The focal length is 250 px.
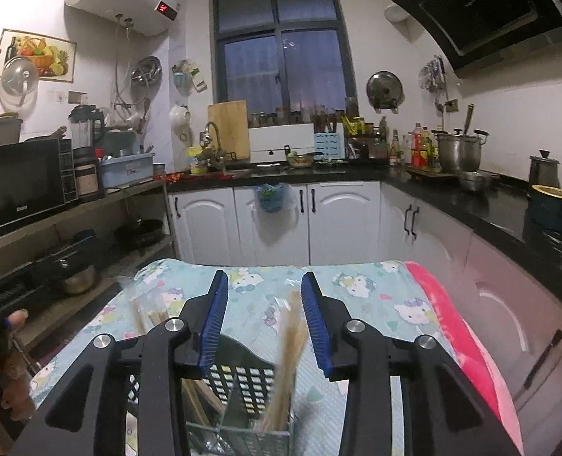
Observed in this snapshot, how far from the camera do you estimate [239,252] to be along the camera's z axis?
148.0 centimetres

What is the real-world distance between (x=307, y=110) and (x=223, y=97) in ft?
2.336

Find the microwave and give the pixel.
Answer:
(18, 183)

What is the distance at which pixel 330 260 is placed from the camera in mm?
1436

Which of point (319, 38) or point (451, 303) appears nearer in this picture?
point (451, 303)

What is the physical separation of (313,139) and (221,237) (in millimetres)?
973

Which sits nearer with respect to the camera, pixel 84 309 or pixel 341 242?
pixel 84 309

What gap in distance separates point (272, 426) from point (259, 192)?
1.169m

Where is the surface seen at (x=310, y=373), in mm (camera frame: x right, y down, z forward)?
(47, 220, 323)

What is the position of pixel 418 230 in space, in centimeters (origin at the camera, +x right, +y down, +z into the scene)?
(51.4, 1.2, 81.7)

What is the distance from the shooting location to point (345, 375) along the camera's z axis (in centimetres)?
6.5

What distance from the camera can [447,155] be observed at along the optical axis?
848 millimetres

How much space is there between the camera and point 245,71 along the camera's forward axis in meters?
1.777

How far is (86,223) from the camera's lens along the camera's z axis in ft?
3.601

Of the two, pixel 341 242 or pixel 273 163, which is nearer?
pixel 341 242

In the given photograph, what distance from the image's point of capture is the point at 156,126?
1.532 meters

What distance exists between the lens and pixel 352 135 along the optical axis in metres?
1.629

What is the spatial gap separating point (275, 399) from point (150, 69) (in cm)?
191.0
